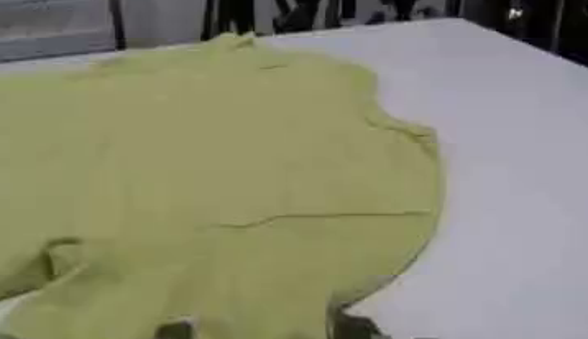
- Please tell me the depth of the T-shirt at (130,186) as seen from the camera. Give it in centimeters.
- 31 cm.
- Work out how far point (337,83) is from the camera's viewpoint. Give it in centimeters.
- Approximately 46 cm.
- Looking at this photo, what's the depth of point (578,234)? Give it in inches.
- About 11 in from the camera.
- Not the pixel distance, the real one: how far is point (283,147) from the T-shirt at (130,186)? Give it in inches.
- roughly 4 in
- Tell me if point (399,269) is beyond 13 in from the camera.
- No.
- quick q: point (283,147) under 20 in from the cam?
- Yes.
